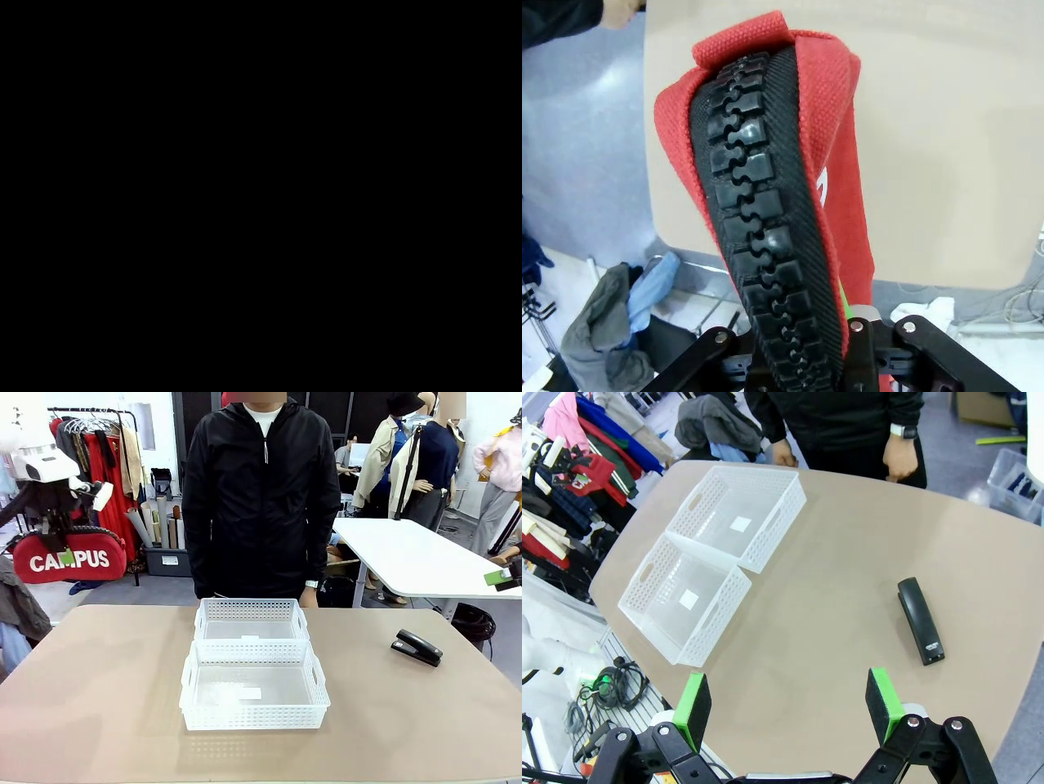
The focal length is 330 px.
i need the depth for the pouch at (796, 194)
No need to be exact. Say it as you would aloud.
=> seven centimetres
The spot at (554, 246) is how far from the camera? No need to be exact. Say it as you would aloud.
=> two hundred three centimetres
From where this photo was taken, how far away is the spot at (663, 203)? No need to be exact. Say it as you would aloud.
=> forty-nine centimetres
